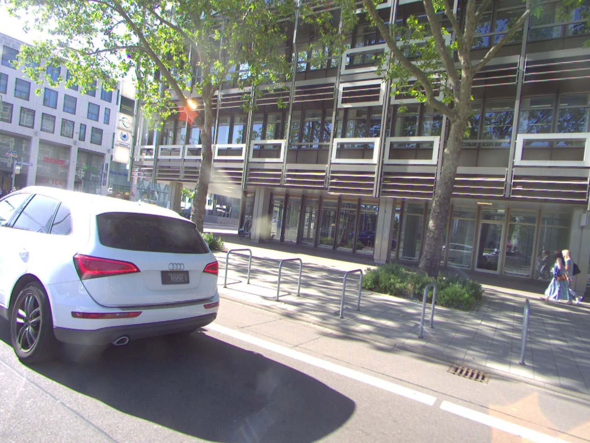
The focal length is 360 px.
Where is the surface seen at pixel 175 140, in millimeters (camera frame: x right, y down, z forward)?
(-7971, -5176, 24812)

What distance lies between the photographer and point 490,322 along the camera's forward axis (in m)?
7.79

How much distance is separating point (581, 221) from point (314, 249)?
12.3 metres

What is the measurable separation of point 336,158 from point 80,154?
57.8m

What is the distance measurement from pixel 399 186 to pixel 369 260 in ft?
13.0

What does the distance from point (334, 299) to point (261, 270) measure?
3683mm

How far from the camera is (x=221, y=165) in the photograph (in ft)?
67.8

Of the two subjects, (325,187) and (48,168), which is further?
(48,168)

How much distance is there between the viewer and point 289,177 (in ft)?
63.7

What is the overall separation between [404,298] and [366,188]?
24.0 feet

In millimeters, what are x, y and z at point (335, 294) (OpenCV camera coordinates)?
(1029, 1761, 9065)

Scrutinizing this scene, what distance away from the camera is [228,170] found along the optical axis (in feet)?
71.7

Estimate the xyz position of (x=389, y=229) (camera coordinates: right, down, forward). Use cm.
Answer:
(443, 37, 1684)

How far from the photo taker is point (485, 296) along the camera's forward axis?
10.9m

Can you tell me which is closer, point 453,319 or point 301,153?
point 453,319

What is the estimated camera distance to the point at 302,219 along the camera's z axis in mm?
22651

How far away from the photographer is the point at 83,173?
61.9 m

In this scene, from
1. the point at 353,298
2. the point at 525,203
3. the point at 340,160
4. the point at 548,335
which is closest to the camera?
the point at 548,335

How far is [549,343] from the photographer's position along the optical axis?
6.60m

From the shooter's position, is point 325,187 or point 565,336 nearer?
point 565,336

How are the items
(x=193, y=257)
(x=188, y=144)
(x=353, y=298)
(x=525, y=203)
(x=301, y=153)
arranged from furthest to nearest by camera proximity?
(x=188, y=144), (x=301, y=153), (x=525, y=203), (x=353, y=298), (x=193, y=257)

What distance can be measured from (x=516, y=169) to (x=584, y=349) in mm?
8290

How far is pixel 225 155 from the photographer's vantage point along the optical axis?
867 inches
